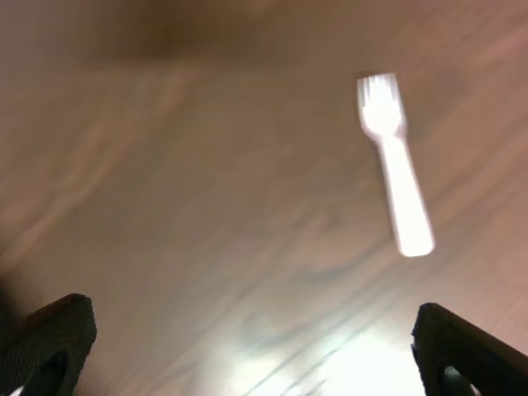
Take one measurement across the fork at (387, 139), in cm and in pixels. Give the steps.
Physical size ≈ 16.1 cm
Opposite edges: (372, 76), (415, 255)
Apparent size = √((415 - 372)² + (255 - 76)²) = 184 px
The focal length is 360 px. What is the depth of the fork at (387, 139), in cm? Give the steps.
Depth = focal length · physical size / apparent size = 360 · 16.1 / 184 = 31.5 cm
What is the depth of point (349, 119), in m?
0.309
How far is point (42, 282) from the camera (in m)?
0.316
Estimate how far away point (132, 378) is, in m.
0.318
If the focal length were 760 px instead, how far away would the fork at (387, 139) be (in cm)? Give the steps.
Depth = focal length · physical size / apparent size = 760 · 16.1 / 184 = 66.5 cm
